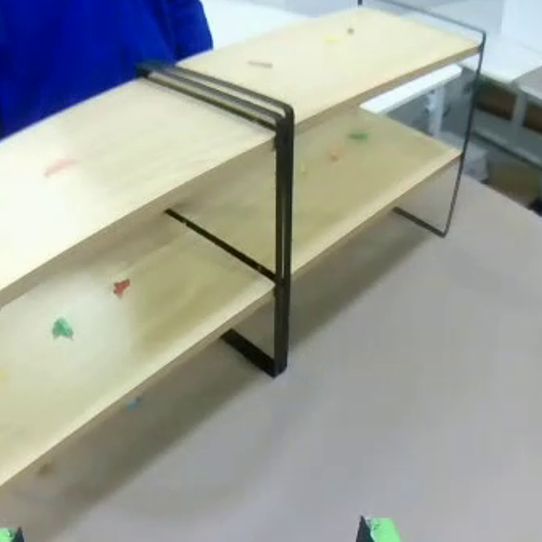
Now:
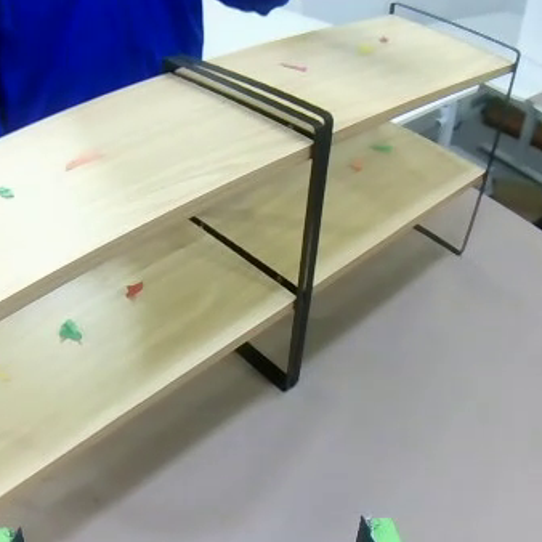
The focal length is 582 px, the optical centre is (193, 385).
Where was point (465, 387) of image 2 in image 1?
[452, 364]
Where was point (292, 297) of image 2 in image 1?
[272, 284]
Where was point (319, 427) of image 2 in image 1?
[309, 409]
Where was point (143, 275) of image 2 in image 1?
[129, 272]
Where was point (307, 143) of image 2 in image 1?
[270, 135]
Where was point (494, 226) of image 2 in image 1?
[477, 207]
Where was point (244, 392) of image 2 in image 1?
[235, 380]
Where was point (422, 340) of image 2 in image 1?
[408, 321]
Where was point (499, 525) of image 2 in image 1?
[490, 496]
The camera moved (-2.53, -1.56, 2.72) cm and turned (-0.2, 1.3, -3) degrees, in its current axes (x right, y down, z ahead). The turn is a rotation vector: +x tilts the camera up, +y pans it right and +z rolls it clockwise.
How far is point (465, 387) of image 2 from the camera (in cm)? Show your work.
Same point in image 1: (452, 364)
Lens distortion: too large to triangulate
Depth ≈ 70.2 cm
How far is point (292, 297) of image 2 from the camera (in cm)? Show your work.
Same point in image 1: (272, 284)
Lens distortion: small
Corrected for the turn = (272, 284) rotated by (0.2, -1.3, 3) degrees = (264, 286)
Disparity in x = 264 − 292 = -28 px
Pixels from centre = 264 − 193 = 71 px
Depth = (focal length × move right − pixels from centre × move ahead) / disparity = (582 × (-2.53) − 71 × 2.72) / (-28) = (-1472.46 − 193.12) / (-28) = -1665.58 / (-28) = 59.5 cm
